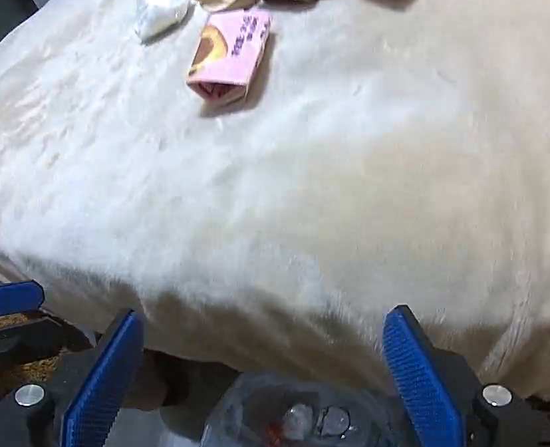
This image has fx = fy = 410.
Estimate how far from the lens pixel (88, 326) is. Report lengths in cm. Around 33.5 cm.
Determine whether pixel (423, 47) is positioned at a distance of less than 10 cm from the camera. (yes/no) no
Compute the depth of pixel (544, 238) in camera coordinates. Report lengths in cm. Maybe 13.4 cm.
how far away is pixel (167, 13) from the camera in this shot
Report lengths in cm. The depth is 29.3 cm.
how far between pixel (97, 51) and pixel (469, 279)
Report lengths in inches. Best guess: 15.0 in.
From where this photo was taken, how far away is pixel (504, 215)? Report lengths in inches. Approximately 5.7 in.
